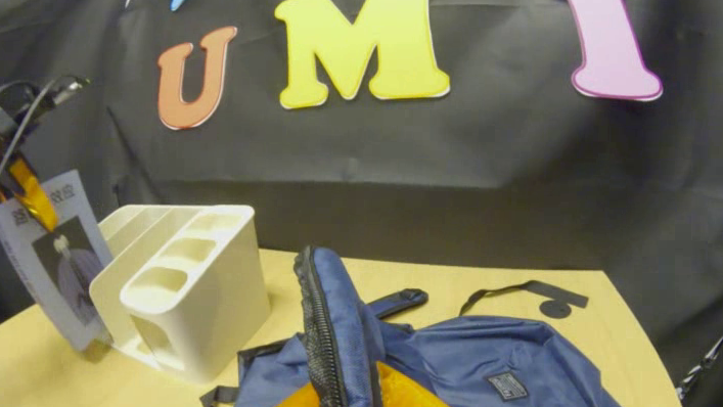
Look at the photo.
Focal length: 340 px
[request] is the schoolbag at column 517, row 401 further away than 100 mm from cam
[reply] yes
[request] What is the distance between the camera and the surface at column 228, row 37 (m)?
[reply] 0.689 m
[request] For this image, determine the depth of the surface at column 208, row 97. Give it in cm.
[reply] 74.1 cm
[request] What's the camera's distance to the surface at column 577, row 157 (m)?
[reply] 0.463 m
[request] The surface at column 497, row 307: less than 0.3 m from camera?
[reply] no
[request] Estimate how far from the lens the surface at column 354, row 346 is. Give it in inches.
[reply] 4.4 in
